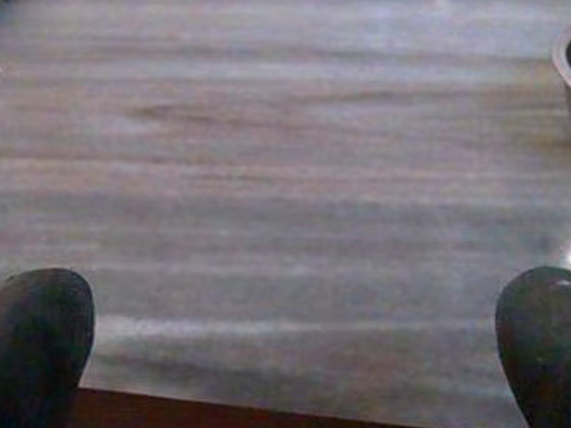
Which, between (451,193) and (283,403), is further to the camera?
(451,193)

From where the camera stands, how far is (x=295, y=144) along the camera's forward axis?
228mm

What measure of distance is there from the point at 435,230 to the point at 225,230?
0.059 metres

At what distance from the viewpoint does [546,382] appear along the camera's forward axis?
8.3 centimetres

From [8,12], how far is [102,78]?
0.102 meters

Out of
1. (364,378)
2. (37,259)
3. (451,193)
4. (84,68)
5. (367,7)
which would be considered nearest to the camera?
(364,378)

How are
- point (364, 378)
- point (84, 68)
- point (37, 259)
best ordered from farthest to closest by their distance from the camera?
point (84, 68) → point (37, 259) → point (364, 378)

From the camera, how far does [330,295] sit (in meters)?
0.164

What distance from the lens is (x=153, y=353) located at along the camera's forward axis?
147 mm

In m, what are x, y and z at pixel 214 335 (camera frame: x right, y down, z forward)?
(-0.016, 0.028, 0.150)

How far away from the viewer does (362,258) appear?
17.7 centimetres

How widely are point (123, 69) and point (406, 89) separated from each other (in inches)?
4.56

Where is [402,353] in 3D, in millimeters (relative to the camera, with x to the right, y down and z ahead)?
(27, 32, 148)

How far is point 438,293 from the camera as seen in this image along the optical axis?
166 mm

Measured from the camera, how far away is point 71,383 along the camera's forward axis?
0.301ft

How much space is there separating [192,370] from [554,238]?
4.28 inches

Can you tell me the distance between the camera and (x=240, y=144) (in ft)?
0.745

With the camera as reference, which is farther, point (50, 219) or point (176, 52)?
point (176, 52)

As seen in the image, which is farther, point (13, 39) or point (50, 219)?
point (13, 39)

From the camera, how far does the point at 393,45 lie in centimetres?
30.8

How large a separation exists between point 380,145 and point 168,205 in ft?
0.258

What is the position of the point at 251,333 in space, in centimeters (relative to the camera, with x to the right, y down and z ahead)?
(-0.8, 2.8, 15.1)

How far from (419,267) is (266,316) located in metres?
0.044
